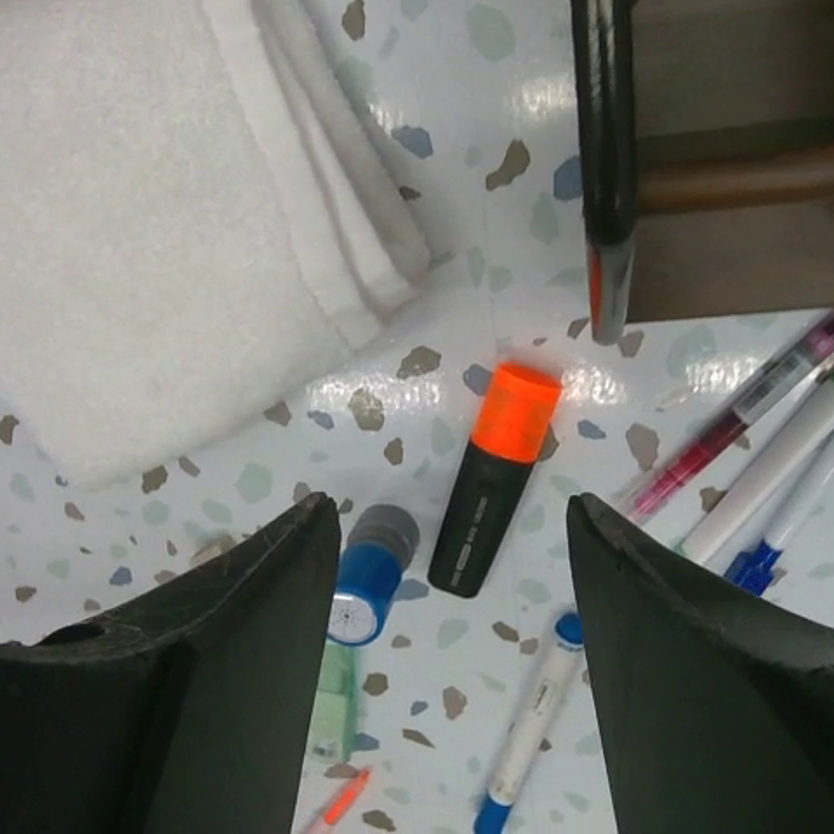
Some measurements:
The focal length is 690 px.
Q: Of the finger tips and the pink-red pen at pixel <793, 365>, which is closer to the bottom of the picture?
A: The finger tips are closer to the bottom edge than the pink-red pen at pixel <793, 365>.
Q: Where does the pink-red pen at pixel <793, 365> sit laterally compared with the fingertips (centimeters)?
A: Approximately 12.0 centimeters right.
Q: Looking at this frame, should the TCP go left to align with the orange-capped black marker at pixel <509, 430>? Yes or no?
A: No.
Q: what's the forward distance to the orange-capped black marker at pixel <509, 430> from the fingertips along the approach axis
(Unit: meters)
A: 0.081 meters in the pointing direction.
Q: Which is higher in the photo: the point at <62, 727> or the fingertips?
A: The fingertips are higher in the photo.
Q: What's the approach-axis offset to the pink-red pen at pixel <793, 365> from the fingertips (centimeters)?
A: Close to 8.9 centimeters.
